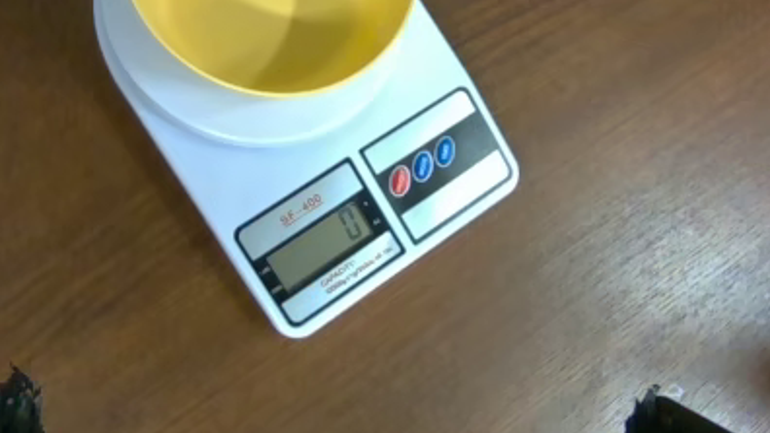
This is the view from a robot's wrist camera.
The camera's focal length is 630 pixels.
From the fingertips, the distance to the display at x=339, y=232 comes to 8.5 inches.
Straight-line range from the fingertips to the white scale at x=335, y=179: 8.6 inches.
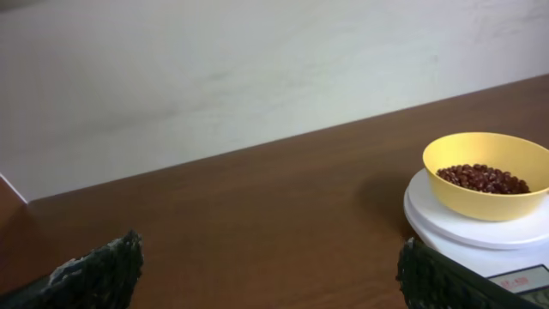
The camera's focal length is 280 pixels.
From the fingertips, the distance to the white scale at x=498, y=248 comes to 11.2 inches.
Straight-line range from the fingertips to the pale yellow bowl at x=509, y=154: 14.0 inches.
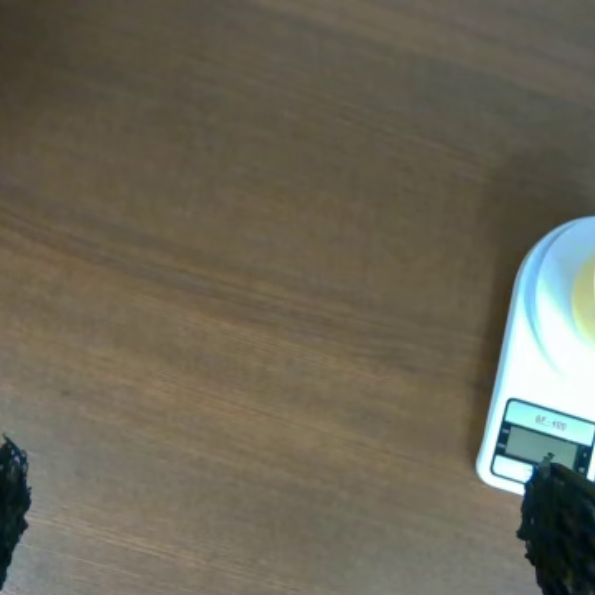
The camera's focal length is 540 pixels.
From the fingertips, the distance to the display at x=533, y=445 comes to 13.2 inches.
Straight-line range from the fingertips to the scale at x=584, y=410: 14.1 inches.
